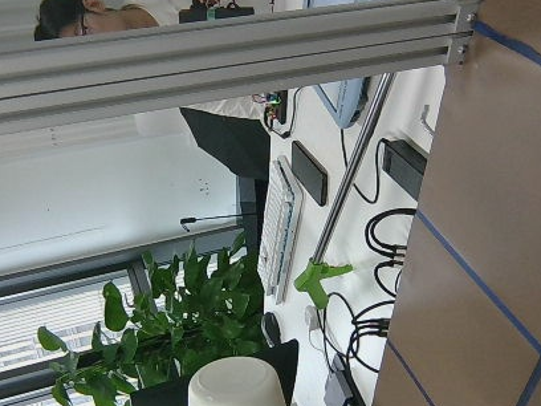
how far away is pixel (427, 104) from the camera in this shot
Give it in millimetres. Approx. 825 millimetres
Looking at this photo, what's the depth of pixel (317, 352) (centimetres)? Approx. 142.2 centimetres
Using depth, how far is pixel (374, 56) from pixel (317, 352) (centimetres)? Approx. 97.7 centimetres
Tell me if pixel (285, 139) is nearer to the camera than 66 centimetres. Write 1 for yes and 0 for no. 0
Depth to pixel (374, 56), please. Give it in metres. Approx. 0.570 metres
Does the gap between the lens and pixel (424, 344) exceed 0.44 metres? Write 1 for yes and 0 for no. 1
